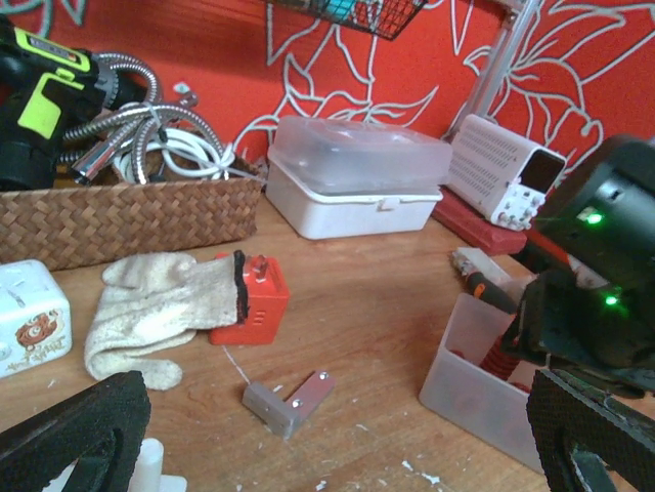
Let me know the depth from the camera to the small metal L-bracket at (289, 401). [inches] Approximately 12.5 inches
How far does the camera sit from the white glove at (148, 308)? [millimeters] Approximately 303 millimeters
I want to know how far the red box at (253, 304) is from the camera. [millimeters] Approximately 337 millimeters
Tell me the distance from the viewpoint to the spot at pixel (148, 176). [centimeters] Approximately 44.1 centimeters
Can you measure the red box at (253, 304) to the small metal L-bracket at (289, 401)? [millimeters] Approximately 83 millimeters
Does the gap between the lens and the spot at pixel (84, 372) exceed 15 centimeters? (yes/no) Yes
